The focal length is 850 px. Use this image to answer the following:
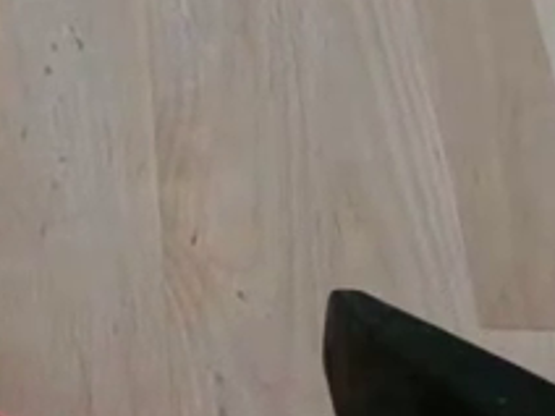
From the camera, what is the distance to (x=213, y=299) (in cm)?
22.6

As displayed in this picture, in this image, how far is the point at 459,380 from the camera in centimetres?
8.5

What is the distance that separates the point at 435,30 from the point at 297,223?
3.59 inches

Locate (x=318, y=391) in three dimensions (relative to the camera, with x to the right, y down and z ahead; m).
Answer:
(0.009, 0.047, 0.229)

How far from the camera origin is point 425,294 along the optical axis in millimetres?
254

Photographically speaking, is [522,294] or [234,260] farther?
[522,294]

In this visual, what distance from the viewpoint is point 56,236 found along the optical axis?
0.213 metres

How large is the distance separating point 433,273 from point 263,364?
0.199 feet

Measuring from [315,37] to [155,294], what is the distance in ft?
0.332

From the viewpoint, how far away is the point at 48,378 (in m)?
0.199

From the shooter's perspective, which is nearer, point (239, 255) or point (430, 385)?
point (430, 385)

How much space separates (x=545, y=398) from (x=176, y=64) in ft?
0.600

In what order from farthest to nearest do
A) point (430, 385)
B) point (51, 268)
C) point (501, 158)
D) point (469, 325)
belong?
1. point (501, 158)
2. point (469, 325)
3. point (51, 268)
4. point (430, 385)

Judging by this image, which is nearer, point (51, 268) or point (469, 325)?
point (51, 268)

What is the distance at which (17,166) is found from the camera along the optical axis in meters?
0.215

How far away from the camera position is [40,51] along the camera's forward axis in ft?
0.757

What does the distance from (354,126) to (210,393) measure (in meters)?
0.095

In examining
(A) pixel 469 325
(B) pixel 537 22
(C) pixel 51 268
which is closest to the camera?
(C) pixel 51 268

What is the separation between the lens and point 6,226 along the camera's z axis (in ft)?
0.684

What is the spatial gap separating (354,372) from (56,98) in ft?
0.495

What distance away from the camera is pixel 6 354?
0.197 m

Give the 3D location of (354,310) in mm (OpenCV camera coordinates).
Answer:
(8, 12, 104)

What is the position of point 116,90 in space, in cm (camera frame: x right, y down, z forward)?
(-4.5, -3.3, 23.6)
